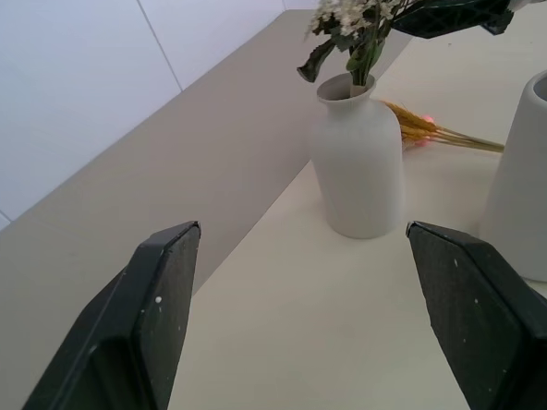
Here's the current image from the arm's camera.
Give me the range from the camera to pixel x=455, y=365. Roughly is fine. Approximately 0.08 metres
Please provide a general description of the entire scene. A white vase holding small pale flowers and green leaves stands on a light-coloured surface, with a second pale container partly visible at the right edge. A bundle of dried, yellowish-brown plant stems with a touch of pink lies behind them. Two dark gripper fingers extend into the view from the bottom, and a black object, partly cut off, appears at the top right.
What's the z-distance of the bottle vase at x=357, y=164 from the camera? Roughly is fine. Approximately 0.29 metres
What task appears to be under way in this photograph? The task appears to involve handling or arranging flowers and vases, although the exact action is not clear from this single image.
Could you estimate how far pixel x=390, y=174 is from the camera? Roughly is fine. Approximately 0.31 metres
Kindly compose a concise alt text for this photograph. Dark gripper fingers before a white vase of flowers and a pale container on a light surface.
